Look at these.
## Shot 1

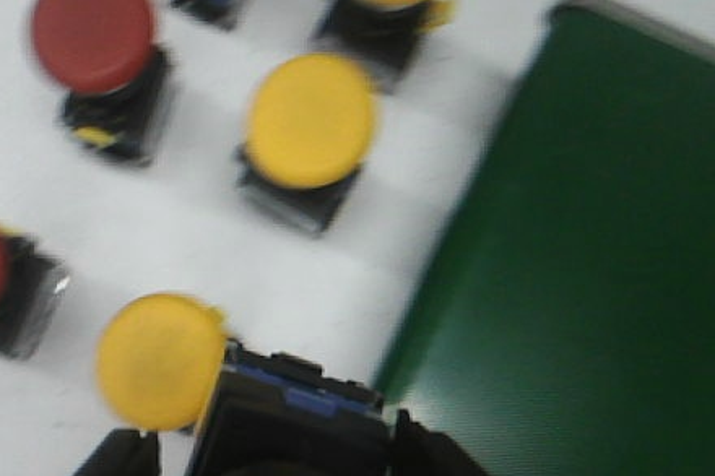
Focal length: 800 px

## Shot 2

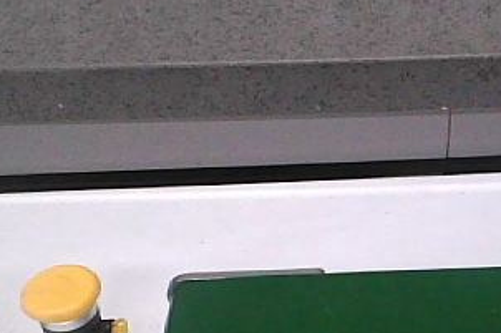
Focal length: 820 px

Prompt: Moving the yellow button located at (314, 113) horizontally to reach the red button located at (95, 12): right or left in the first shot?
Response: left

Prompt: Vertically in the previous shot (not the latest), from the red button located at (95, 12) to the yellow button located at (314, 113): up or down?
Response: down

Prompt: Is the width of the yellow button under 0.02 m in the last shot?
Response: no

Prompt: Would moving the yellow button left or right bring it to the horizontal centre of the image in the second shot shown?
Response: right

